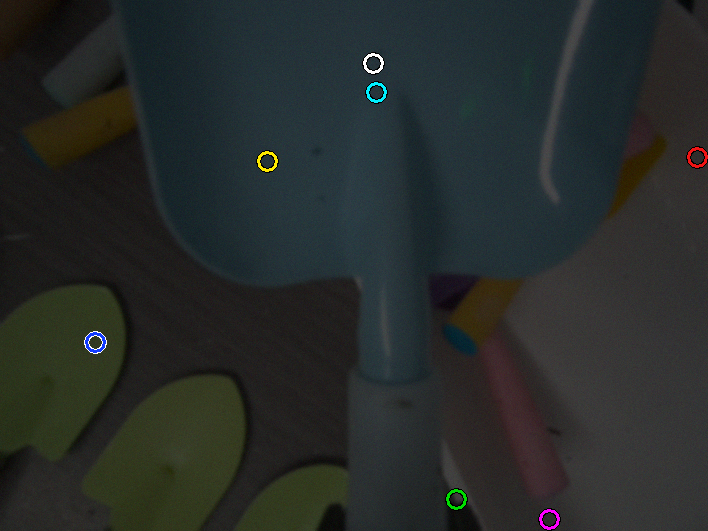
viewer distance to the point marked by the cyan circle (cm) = 6.7
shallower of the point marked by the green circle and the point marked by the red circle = point marked by the green circle
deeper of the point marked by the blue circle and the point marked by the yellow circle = point marked by the blue circle
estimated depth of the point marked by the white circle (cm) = 6.6
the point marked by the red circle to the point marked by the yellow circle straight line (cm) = 30.8
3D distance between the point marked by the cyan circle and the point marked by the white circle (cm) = 0.4
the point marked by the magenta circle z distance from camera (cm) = 24.7
